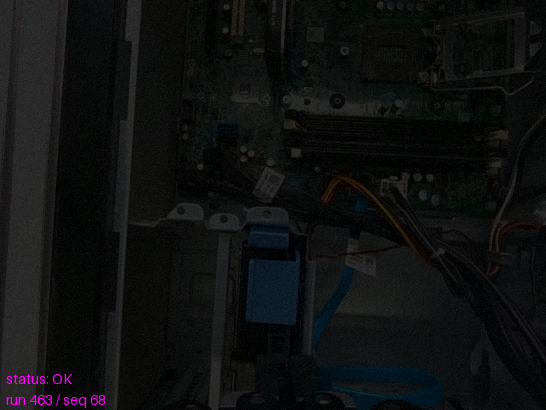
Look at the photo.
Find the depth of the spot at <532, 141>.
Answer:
Roughly 12 inches from the viewpoint.
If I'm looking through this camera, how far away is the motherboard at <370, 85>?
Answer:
Approximately 12 inches.
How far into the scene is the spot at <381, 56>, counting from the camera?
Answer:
Estimated at 12 inches.
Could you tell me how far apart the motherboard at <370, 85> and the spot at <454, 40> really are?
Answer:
3 inches or so.
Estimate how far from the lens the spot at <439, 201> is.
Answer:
12 inches, roughly.
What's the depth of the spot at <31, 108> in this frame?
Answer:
It's about 13 inches away.
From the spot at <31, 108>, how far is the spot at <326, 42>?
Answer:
My estimate is 10 inches.
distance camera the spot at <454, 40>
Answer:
12 inches from the camera.
